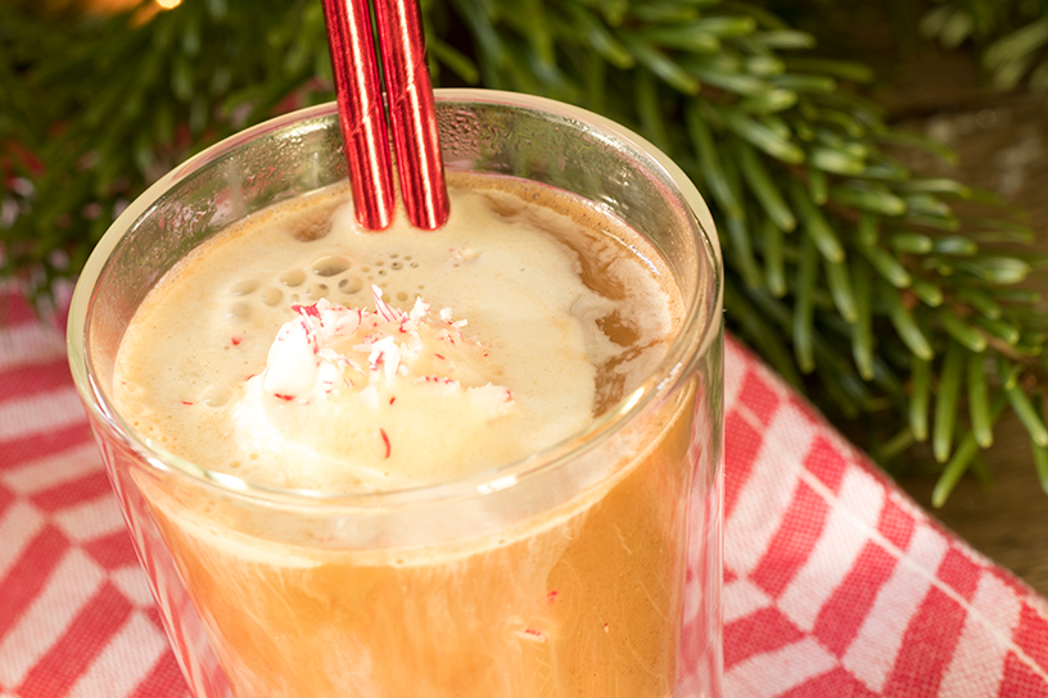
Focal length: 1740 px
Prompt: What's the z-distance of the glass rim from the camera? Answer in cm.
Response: ~20.3 cm

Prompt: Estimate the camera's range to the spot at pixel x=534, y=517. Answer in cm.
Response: ~21.4 cm

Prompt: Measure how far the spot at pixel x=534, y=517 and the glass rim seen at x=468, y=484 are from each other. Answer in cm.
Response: ~1.4 cm

